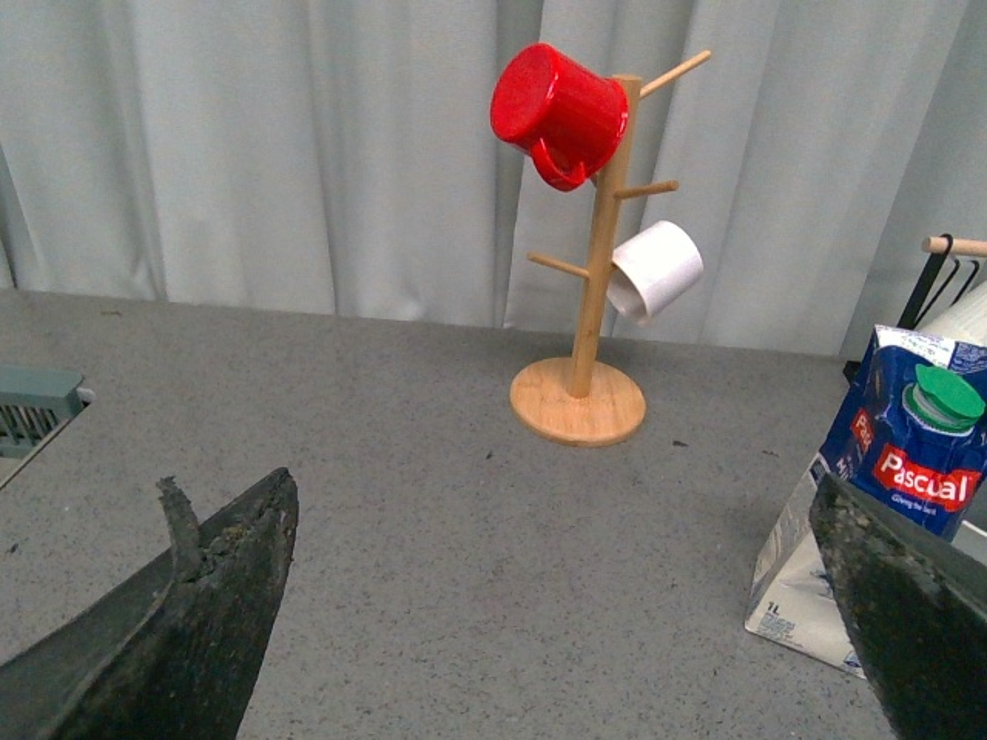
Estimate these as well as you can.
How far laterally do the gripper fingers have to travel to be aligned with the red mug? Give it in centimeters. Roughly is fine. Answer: 3 right
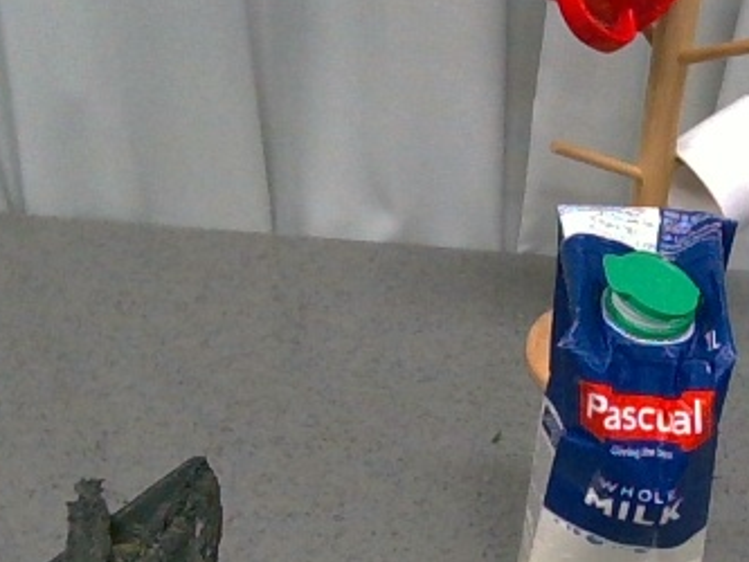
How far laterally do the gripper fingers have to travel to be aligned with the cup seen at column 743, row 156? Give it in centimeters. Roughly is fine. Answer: 13 right
